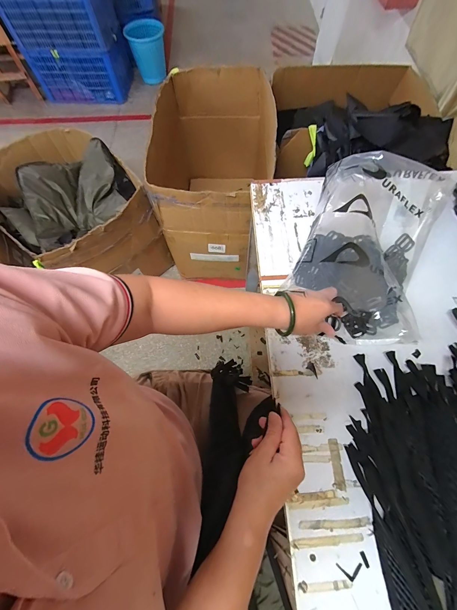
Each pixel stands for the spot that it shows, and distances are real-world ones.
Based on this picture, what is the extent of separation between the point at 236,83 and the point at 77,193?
0.806m

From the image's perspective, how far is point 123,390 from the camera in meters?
0.254

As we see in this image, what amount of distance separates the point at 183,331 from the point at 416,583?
1.435 ft

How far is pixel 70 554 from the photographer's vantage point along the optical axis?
0.575 ft

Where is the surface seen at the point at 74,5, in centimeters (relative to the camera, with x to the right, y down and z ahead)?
(-82.6, -161.3, 139.9)

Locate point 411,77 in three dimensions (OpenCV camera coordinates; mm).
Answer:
(741, -923, 1055)

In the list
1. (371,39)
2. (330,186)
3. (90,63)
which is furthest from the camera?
(90,63)

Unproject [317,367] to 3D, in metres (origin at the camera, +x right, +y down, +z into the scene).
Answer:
(0.156, 0.109, 0.456)

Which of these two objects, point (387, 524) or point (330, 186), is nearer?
point (387, 524)

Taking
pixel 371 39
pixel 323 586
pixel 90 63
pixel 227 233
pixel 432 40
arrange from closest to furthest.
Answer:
pixel 323 586 < pixel 227 233 < pixel 432 40 < pixel 371 39 < pixel 90 63

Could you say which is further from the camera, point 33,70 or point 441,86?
point 33,70

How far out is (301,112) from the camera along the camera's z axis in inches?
47.86

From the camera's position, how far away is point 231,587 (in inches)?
10.10

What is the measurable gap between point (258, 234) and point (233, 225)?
1.340 ft

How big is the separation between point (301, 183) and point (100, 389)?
1.996 ft

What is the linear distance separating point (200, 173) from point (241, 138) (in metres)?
0.319

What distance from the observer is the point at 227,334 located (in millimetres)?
1237

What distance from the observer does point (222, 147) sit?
140.8 cm

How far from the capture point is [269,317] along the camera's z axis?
1.278 ft

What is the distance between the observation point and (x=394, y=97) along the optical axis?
1.108 metres

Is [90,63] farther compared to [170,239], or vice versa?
[90,63]

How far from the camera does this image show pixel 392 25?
4.125ft

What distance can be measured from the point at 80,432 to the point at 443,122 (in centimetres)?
129.5
